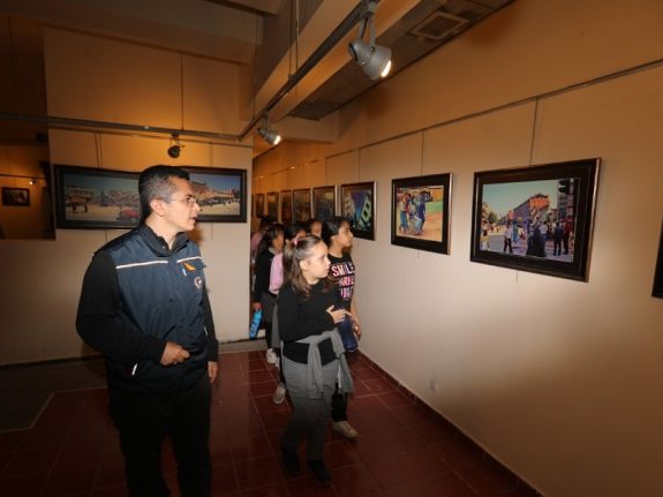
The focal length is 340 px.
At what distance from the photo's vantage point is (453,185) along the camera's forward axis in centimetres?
299

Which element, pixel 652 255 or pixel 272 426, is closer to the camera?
pixel 652 255

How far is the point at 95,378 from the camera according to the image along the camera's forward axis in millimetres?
3848

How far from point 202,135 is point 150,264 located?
115 inches

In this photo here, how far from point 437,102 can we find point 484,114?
2.03 feet

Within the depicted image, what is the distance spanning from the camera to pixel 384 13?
7.06 feet

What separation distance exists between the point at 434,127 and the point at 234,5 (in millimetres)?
2252

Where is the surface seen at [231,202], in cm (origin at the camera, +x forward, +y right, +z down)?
(476, -142, -65)

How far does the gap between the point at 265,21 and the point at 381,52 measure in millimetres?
2186

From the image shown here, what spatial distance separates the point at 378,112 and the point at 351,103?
2.50 feet

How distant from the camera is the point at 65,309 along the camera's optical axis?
4.16m

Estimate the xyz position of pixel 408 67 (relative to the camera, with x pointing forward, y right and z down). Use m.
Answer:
(3.56, 0.80, -1.89)

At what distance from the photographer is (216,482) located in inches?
95.3

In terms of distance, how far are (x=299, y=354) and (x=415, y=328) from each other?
174cm

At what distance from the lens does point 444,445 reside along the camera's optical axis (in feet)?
9.66

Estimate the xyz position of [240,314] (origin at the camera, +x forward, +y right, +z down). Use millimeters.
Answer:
(4998, -1354, 974)

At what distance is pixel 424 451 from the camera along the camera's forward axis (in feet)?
9.41

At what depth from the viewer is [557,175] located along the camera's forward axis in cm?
213

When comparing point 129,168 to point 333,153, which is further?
point 333,153

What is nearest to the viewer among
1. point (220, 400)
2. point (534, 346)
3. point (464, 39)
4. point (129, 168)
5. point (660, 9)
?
point (660, 9)

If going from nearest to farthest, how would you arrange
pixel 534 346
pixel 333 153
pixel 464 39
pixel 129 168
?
pixel 534 346, pixel 464 39, pixel 129 168, pixel 333 153

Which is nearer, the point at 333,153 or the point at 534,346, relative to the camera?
the point at 534,346

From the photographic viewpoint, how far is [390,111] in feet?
12.8
